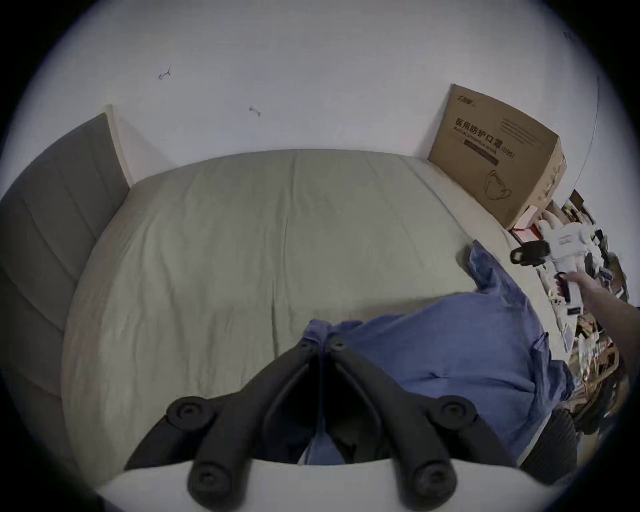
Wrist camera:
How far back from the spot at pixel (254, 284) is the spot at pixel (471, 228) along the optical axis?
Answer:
0.188 m behind.
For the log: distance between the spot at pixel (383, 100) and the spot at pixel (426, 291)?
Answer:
That's roughly 0.796 m.
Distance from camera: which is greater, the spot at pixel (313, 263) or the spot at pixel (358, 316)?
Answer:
I'd go with the spot at pixel (313, 263).
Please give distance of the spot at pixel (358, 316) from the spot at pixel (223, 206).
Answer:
Estimated: 0.377 m.
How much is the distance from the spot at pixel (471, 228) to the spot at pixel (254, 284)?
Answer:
Best guess: 0.622 m.
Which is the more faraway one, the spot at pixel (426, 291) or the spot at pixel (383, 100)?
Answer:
The spot at pixel (383, 100), it's more distant.
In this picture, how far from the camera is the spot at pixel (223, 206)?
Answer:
The depth is 0.400 m.
